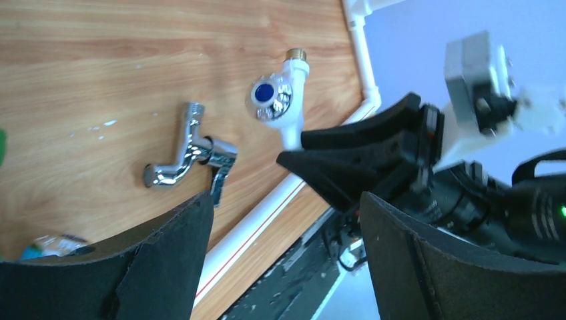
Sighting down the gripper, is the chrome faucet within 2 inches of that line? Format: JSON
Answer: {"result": false}
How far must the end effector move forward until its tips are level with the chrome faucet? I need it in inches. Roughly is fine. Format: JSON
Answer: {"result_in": 4}
